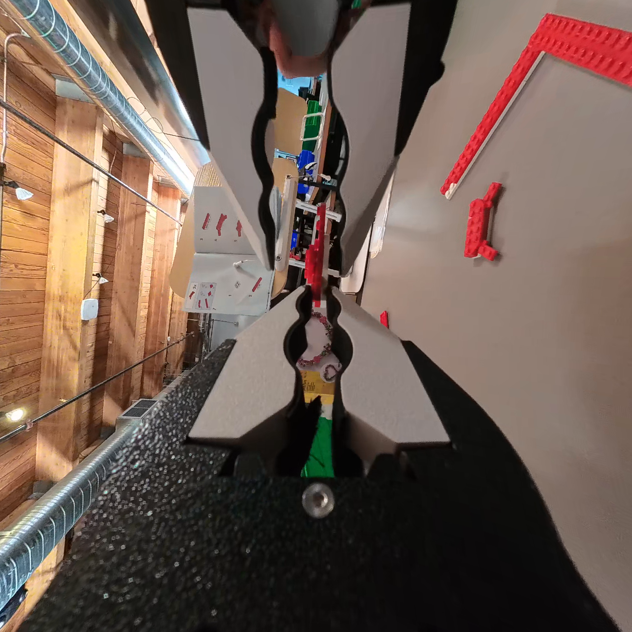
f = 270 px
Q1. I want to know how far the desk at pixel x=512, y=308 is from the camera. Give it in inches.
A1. ~7.4 inches

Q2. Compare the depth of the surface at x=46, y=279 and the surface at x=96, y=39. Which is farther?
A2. the surface at x=46, y=279

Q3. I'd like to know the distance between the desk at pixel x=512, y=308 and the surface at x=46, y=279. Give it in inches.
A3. ~163.8 inches

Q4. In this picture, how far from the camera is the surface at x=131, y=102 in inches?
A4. ~121.2 inches

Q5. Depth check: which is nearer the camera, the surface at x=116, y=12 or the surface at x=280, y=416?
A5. the surface at x=280, y=416

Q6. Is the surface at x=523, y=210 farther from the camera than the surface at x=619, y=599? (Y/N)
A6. Y

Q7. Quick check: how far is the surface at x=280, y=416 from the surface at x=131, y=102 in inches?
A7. ~175.6 inches

